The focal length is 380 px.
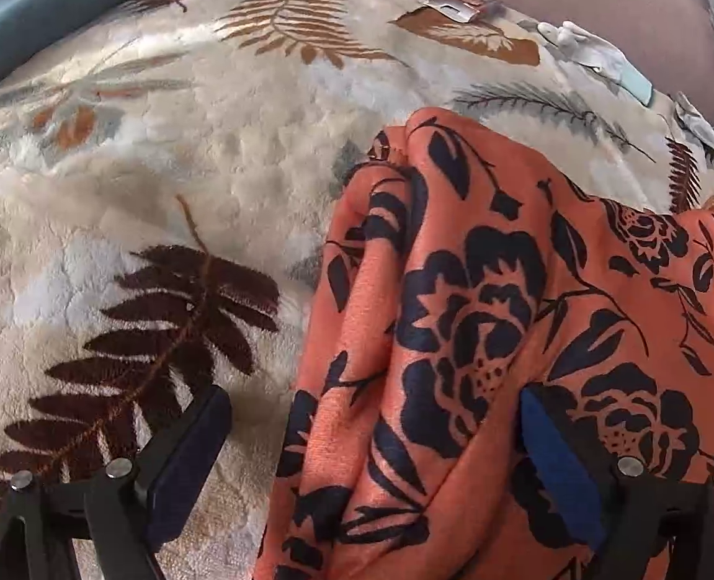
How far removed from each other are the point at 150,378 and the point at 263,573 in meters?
0.07

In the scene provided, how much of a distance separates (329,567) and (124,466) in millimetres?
53

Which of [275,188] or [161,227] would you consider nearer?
[161,227]

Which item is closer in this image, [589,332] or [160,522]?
[160,522]

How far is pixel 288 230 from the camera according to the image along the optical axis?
154 mm

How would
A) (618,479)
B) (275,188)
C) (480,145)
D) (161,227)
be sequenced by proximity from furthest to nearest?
(275,188) → (161,227) → (480,145) → (618,479)

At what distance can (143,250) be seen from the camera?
129mm

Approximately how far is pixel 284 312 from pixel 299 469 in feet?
0.19

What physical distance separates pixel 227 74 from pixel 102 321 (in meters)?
0.17

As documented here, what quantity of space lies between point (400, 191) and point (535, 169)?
0.192ft

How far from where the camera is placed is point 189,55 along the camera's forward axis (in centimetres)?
20.5

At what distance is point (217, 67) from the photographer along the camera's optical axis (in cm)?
20.0

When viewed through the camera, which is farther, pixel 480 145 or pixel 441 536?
pixel 480 145

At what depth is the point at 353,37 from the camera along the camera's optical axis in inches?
9.71

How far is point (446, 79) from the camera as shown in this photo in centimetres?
24.3

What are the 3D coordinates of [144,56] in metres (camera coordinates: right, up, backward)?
(-0.151, 0.163, -0.200)

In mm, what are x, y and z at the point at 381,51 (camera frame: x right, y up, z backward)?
(17, 175, -240)

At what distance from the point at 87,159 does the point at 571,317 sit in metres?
0.21

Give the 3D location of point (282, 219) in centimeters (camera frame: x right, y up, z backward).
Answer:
(-3.1, 3.0, -15.6)

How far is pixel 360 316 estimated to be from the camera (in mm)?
90

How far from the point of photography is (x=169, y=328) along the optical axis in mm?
121

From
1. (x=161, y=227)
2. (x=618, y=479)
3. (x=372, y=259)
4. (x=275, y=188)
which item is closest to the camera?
(x=618, y=479)

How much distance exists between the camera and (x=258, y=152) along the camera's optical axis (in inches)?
6.74
